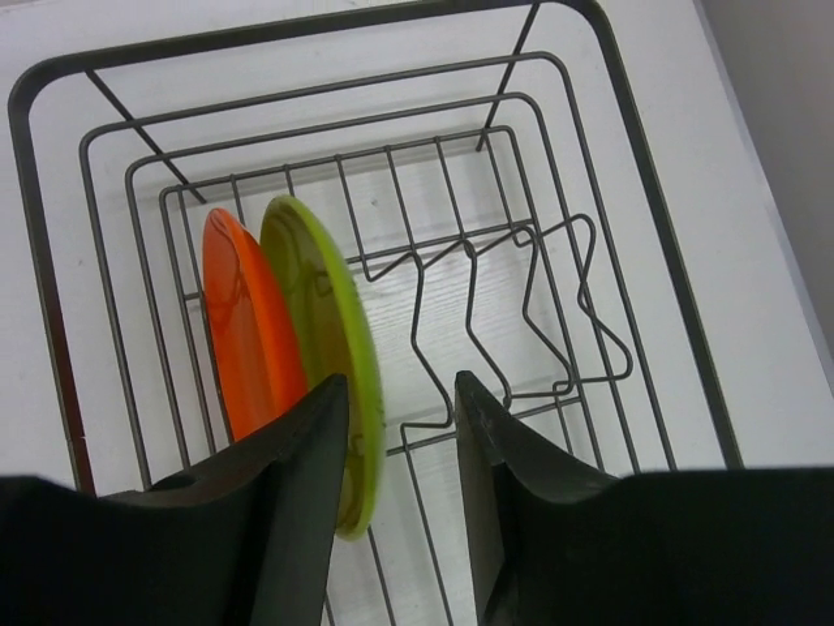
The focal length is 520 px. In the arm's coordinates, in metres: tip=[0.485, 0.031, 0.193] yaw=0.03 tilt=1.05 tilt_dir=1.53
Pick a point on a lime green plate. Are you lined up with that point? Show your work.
Lime green plate: pixel (305, 260)
Spot straight below the gripper: (381, 396)
Error right in the picture ≈ -0.033 m
Error up in the picture ≈ 0.048 m
Picture right, in the arm's axes = (cos(yaw), sin(yaw)) = (cos(0.03), sin(0.03)) = (1.000, 0.030)
Picture up, in the arm's axes = (-sin(yaw), cos(yaw)) = (-0.030, 1.000)
Move = error right * picture right + error up * picture up = -0.033 * (1.000, 0.030) + 0.048 * (-0.030, 1.000) = (-0.034, 0.047) m
Target = tip + move = (0.485, 0.031) + (-0.034, 0.047) = (0.451, 0.078) m
Length of the move = sqrt((-0.034)^2 + 0.047^2) = 0.058 m
Lined up (within 0.02 m)? 0.058 >= 0.02, so no
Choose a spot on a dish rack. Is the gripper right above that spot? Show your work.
Dish rack: pixel (476, 170)
Spot straight below the gripper: (381, 396)
Error right in the picture ≈ 0.060 m
Error up in the picture ≈ 0.142 m
Picture right, in the arm's axes = (cos(yaw), sin(yaw)) = (cos(0.03), sin(0.03)) = (1.000, 0.030)
Picture up, in the arm's axes = (-sin(yaw), cos(yaw)) = (-0.030, 1.000)
Move = error right * picture right + error up * picture up = 0.060 * (1.000, 0.030) + 0.142 * (-0.030, 1.000) = (0.056, 0.144) m
Target = tip + move = (0.485, 0.031) + (0.056, 0.144) = (0.541, 0.175) m
Length of the move = sqrt(0.056^2 + 0.144^2) = 0.155 m
Lined up (within 0.02 m)? 0.155 >= 0.02, so no
